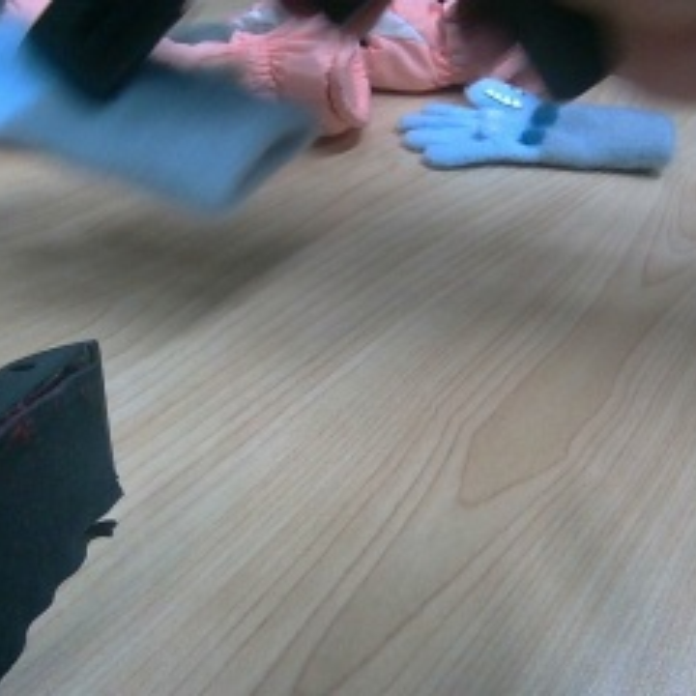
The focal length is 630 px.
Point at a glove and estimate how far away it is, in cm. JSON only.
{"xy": [514, 129], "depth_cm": 31.5}
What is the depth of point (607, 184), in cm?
29.6
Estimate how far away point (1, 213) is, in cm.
25.3
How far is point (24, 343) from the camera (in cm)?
19.2
